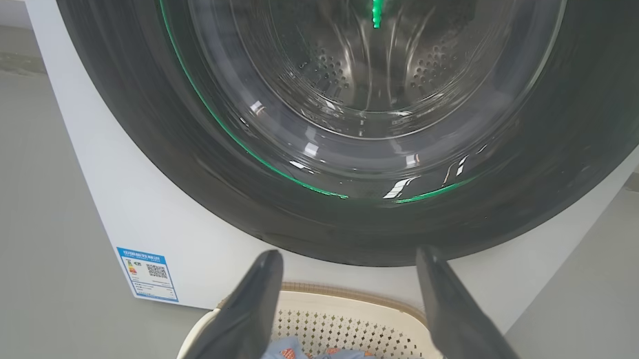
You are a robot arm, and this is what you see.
Relative to the camera, the washing machine door at pixel (x=606, y=128) sits at a depth of 250 mm.
Of the surface at (x=279, y=224) and the surface at (x=93, y=14), the more remote from the camera is the surface at (x=279, y=224).
The straight-line distance between the surface at (x=365, y=59) and the basket at pixel (x=346, y=315) is 324 mm.
The basket at pixel (x=346, y=315) appears at a camera distance of 453 mm.
The 3D distance between the washing machine door at pixel (x=606, y=128) and the blue label at pixel (x=147, y=274) comes to 556 mm.
The nearer to the camera, of the surface at (x=565, y=241) and the blue label at pixel (x=147, y=274), is the surface at (x=565, y=241).
